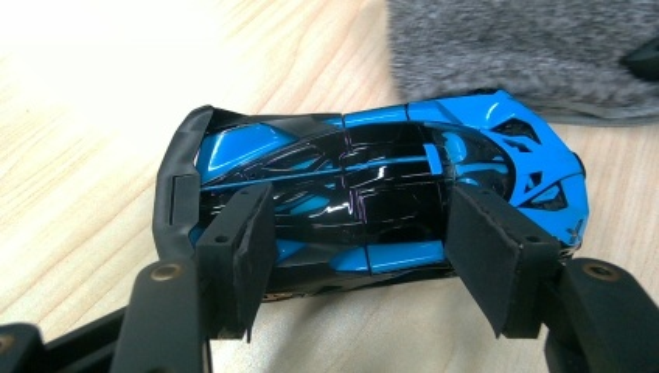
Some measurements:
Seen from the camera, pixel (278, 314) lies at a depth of 12.2 centimeters.
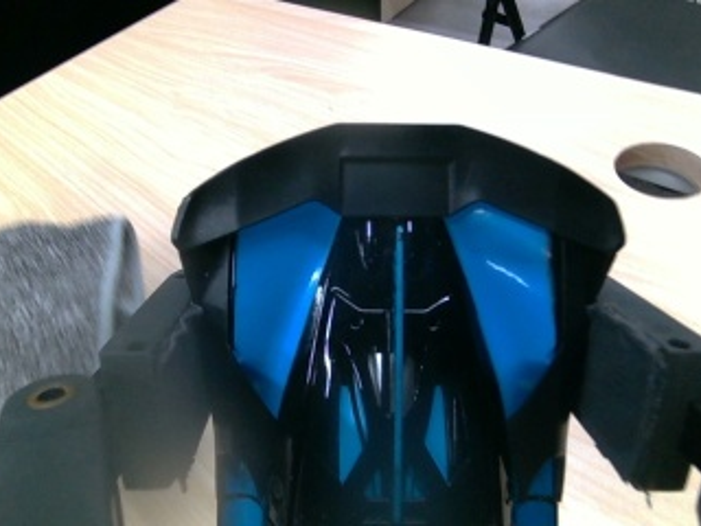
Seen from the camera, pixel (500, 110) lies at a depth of 34.0 centimeters.
